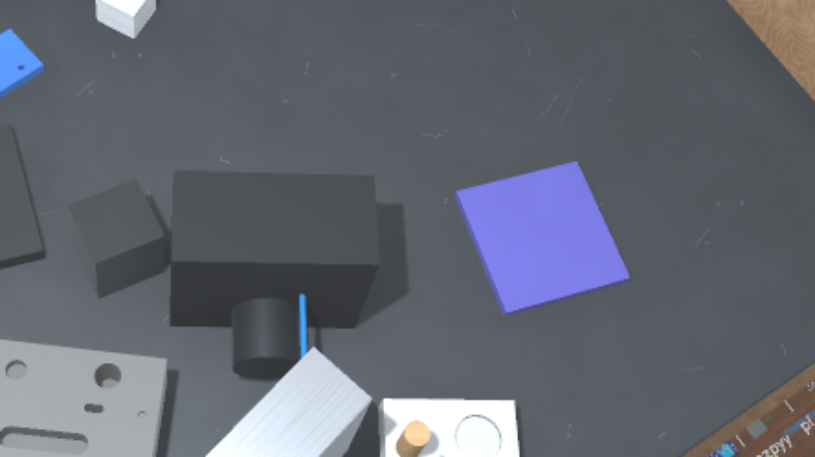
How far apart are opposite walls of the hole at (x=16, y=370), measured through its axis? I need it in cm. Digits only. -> 1.4
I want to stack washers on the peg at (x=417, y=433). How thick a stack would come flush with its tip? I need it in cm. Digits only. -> 3.5
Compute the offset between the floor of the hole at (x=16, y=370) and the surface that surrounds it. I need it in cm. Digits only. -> 0.8
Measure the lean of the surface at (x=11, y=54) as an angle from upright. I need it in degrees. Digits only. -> 90
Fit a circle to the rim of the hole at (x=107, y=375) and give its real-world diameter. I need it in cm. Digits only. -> 1.8
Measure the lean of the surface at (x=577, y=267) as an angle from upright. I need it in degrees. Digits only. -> 90
